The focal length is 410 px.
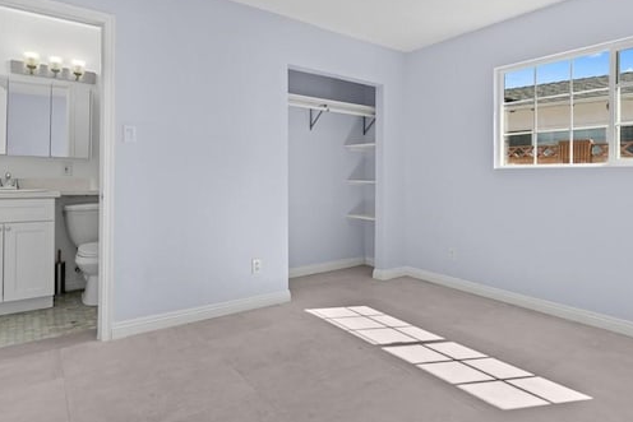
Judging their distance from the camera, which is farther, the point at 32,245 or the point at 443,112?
the point at 443,112

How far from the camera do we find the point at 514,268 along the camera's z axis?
357cm

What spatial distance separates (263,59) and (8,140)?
2.54 m

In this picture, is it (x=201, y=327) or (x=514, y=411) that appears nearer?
(x=514, y=411)

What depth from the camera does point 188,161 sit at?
3142mm

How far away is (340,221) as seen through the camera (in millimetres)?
5064

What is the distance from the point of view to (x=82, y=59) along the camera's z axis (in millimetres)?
4295

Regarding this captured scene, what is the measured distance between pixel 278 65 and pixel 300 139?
1257mm

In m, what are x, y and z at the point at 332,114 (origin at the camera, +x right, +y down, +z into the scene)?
(0.20, -1.19, 4.93)

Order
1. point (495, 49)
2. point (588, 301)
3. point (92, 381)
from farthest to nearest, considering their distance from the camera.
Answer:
point (495, 49) > point (588, 301) > point (92, 381)

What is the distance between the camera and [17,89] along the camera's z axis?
13.1 feet

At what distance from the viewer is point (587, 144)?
3.14 m

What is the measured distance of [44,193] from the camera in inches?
138

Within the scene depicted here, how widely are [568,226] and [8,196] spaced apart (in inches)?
175

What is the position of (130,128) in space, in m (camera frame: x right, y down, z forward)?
(-1.28, -0.58, 2.89)

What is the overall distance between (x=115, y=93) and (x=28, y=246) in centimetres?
161

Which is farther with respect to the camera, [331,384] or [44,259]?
[44,259]

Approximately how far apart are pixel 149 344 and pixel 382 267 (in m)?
2.51

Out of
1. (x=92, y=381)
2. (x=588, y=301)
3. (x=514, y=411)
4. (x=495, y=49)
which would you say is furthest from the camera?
(x=495, y=49)

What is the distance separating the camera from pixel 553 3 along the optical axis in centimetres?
315

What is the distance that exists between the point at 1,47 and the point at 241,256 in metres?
3.05

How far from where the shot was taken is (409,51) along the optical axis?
447 centimetres

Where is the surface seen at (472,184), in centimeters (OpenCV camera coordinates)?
(153, -27, 391)
